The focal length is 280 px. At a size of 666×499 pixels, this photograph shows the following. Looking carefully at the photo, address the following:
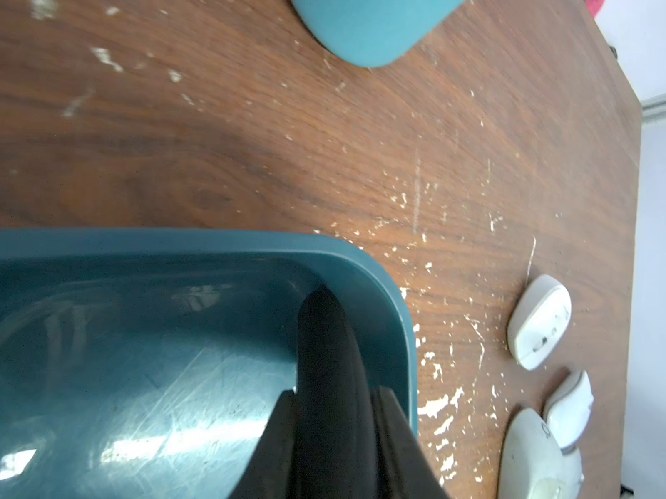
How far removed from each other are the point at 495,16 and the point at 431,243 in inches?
8.53

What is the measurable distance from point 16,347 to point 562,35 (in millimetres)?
534

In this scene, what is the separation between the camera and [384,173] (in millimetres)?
189

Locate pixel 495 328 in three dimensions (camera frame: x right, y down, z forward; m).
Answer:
(0.156, 0.070, 0.272)

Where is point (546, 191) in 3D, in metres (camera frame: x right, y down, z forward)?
(0.247, -0.063, 0.327)

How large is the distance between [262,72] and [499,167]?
23.2 cm

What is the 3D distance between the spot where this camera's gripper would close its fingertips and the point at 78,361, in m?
0.089

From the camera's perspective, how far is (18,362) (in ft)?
0.295

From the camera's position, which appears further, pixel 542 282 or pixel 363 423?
pixel 542 282

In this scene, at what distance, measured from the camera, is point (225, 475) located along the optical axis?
127mm

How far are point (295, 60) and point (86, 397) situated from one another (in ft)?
0.557

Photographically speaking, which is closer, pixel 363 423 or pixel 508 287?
pixel 363 423

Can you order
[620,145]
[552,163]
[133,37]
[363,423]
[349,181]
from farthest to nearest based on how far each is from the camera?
[620,145], [552,163], [349,181], [133,37], [363,423]

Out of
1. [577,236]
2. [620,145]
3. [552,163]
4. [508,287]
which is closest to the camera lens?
[508,287]

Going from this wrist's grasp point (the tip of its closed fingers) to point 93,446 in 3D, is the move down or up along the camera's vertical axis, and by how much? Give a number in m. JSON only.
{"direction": "down", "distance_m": 0.018}

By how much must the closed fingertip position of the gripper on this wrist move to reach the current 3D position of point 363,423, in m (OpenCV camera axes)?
(0.008, -0.014, -0.034)

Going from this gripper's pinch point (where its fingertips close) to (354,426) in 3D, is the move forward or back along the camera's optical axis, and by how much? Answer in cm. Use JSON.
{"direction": "back", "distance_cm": 3.6}

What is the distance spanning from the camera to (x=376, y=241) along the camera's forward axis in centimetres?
18.6

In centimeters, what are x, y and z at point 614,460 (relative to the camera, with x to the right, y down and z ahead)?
(48.2, 34.0, 49.1)

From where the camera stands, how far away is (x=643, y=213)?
1.803 feet

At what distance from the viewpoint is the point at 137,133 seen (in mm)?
114

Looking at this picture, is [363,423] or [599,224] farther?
[599,224]

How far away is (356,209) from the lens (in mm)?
176

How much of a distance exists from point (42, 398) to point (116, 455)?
33 mm

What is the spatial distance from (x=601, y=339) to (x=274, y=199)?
1.835 ft

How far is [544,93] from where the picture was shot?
1.045ft

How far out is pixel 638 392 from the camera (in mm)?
530
